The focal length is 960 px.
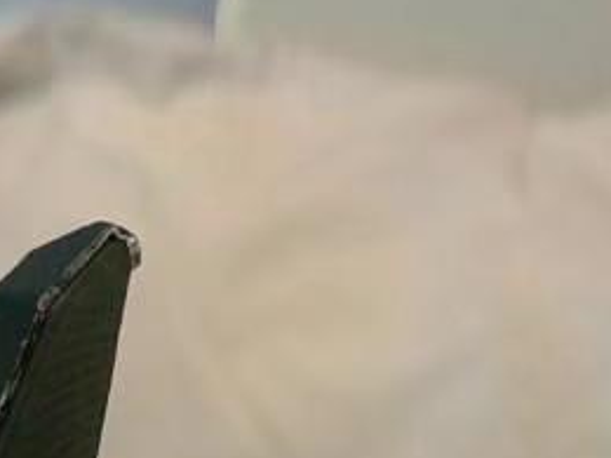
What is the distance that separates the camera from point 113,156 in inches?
12.58

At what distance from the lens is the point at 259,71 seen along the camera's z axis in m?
0.336

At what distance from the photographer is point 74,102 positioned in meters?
0.328

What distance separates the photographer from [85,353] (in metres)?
0.097

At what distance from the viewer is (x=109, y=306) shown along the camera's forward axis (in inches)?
4.17

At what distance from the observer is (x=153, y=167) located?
0.317 m

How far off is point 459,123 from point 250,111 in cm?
7.2

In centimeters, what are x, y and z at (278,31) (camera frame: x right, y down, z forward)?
(-1.0, -7.7, 36.9)

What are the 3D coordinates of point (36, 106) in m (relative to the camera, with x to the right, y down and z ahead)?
(-0.091, -0.042, 0.329)

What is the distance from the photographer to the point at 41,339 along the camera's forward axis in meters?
0.085

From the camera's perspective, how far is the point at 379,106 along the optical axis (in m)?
0.330

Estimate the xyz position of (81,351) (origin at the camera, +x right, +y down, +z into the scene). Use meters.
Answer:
(-0.022, 0.012, 0.095)

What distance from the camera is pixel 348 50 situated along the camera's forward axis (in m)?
0.367
